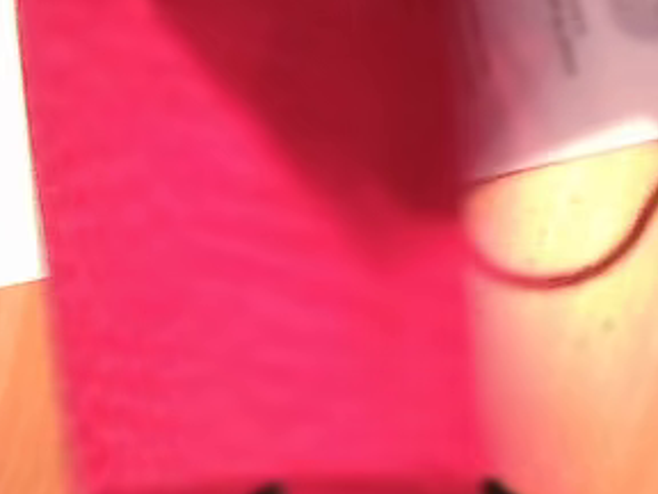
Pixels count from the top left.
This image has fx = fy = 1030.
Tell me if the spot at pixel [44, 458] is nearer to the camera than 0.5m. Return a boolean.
true
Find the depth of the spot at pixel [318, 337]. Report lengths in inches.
9.3in
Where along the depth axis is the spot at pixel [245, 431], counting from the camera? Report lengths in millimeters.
231mm
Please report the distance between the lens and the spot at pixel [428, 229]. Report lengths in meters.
0.254m
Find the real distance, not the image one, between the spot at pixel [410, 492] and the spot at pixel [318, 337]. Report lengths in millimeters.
43mm
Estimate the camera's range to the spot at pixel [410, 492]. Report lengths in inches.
9.4in
